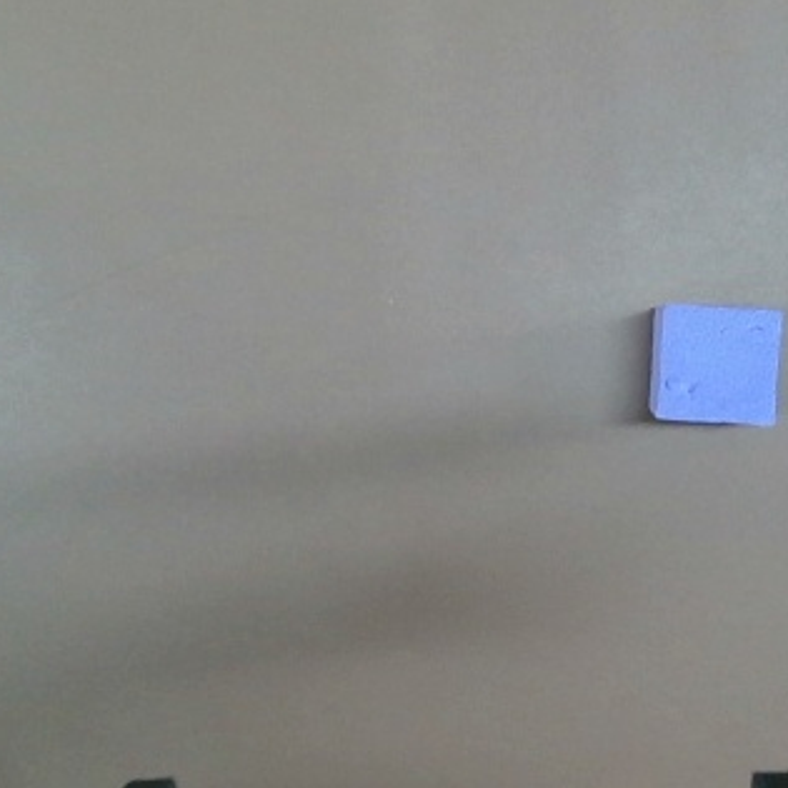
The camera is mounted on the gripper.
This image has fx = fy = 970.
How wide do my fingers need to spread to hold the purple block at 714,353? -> approximately 2.4 inches
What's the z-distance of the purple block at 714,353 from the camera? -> approximately 19.2 inches
